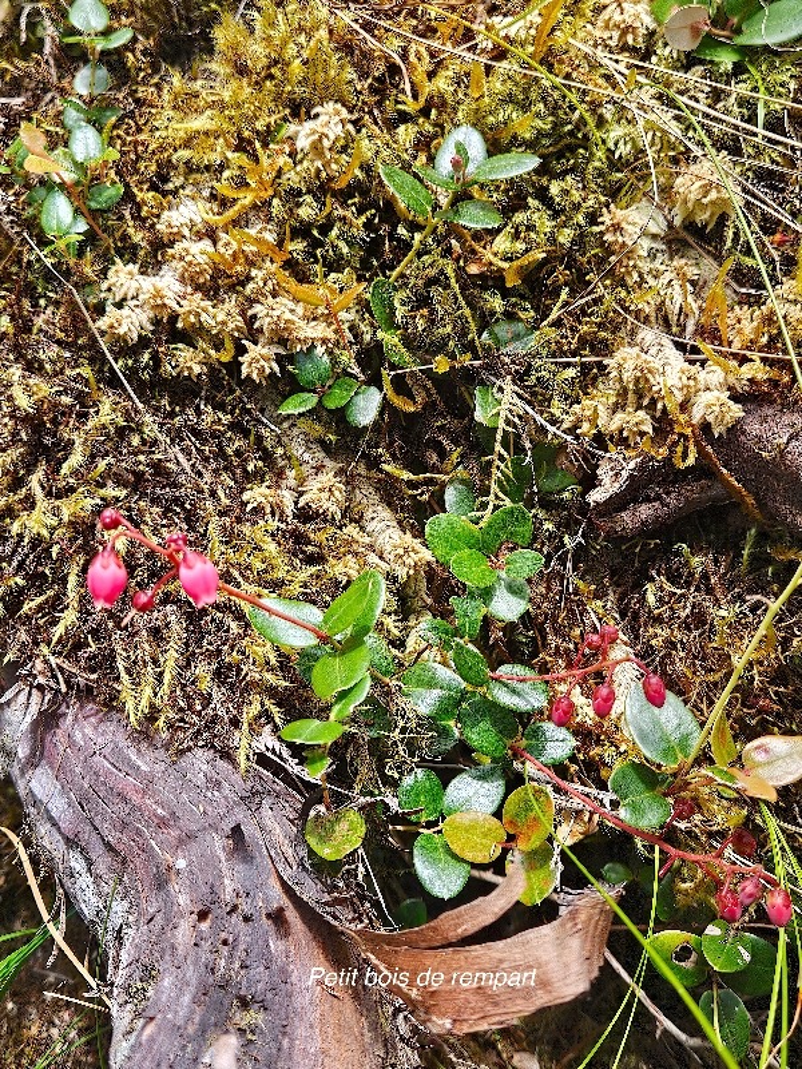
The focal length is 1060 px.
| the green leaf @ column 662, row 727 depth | 19.8 centimeters. |
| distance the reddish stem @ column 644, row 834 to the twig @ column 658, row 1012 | 4.5 centimeters. |
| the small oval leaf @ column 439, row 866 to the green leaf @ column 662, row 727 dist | 4.9 centimeters. |
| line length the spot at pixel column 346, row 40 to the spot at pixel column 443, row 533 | 10.3 centimeters. |
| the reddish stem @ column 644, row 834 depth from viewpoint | 19.9 centimeters. |
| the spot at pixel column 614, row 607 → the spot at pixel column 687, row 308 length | 6.3 centimeters. |
